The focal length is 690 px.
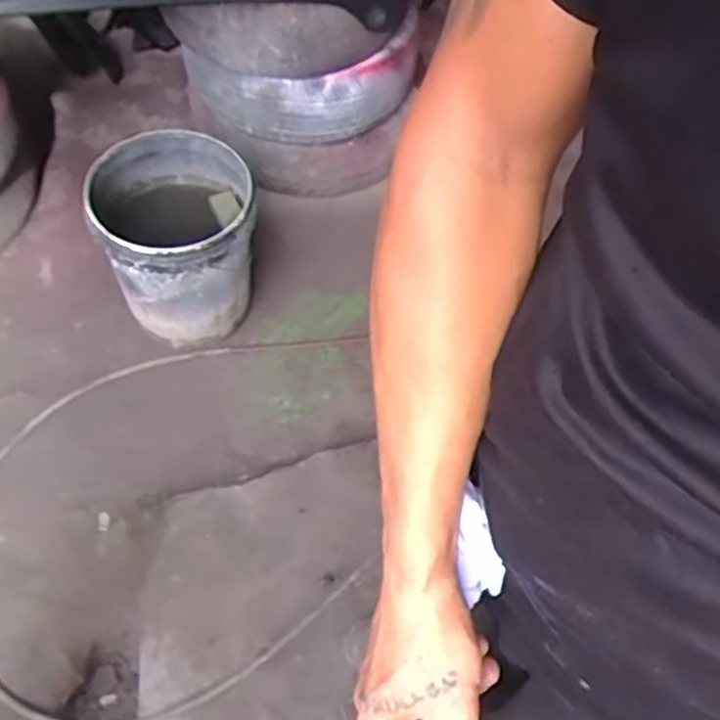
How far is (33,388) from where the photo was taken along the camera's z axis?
1.434 meters

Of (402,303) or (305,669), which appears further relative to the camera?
(305,669)

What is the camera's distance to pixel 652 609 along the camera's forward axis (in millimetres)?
264

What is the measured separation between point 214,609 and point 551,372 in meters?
1.075

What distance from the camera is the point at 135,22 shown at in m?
1.815

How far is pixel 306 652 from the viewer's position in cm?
114.9

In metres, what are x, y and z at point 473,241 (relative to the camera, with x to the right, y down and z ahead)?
(0.054, -0.057, 0.330)

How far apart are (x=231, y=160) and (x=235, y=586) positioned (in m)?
0.784

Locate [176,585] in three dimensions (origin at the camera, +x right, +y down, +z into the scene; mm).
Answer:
(-321, 394, 1209)

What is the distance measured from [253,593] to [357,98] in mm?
1014

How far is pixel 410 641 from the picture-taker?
0.381m

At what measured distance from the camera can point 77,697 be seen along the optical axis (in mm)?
1218

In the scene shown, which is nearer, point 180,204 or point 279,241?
point 180,204

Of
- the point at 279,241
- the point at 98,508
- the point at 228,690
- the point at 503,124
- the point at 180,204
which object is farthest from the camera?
the point at 279,241

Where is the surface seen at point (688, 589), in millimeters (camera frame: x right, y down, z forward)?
(116, 81, 245)

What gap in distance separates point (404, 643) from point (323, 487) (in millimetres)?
943

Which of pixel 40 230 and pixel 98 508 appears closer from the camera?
pixel 98 508

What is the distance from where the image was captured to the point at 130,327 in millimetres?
1481

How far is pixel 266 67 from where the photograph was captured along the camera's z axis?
1397 millimetres

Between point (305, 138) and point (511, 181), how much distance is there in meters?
1.282

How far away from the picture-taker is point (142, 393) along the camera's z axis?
1437mm

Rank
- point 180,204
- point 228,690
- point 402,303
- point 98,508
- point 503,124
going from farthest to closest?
1. point 180,204
2. point 98,508
3. point 228,690
4. point 402,303
5. point 503,124

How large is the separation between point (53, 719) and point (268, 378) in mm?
716
